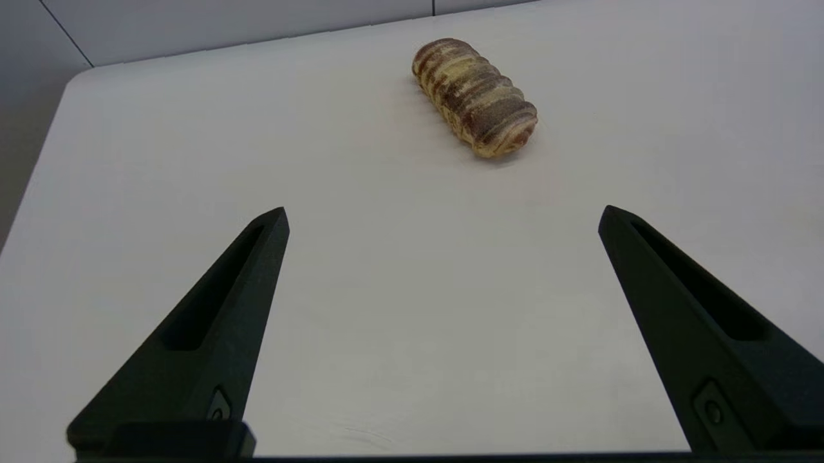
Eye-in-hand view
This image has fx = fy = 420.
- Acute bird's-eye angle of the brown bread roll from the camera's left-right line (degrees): 59°
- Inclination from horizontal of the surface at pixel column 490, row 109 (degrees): 19°
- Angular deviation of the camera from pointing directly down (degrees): 33°
